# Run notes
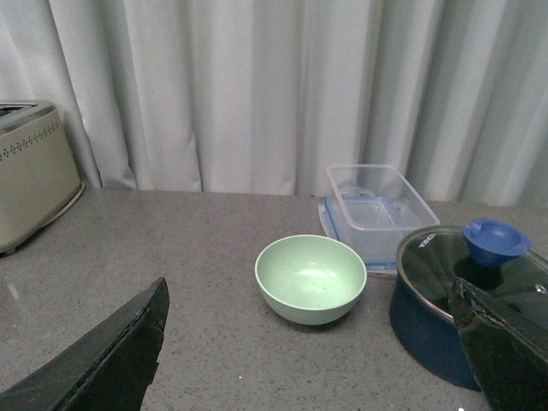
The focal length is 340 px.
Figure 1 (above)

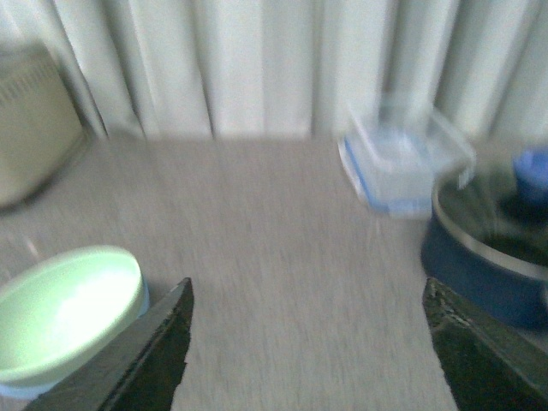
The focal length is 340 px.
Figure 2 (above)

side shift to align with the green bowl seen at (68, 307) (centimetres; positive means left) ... 21.1
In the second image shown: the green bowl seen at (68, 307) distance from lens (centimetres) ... 33.3
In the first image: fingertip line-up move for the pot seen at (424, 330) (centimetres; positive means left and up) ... [-14.3, -20.7]
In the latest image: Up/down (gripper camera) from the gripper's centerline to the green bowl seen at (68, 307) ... down
